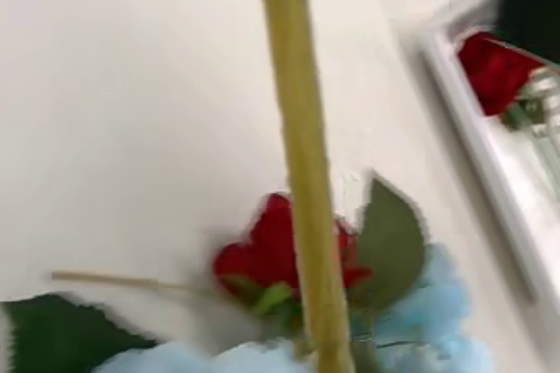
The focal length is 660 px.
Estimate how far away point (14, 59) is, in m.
0.350
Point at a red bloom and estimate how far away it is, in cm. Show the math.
Position in the image: (495, 75)
Edges: (461, 48), (517, 92)
Apparent size = sqrt((517 - 461)^2 + (92 - 48)^2) = 71 px
Real size: about 7.6 cm
Distance = focal length * real size / apparent size = 660 * 7.6 / 71 = 70.6 cm
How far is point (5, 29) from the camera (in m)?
0.352
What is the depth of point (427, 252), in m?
0.421
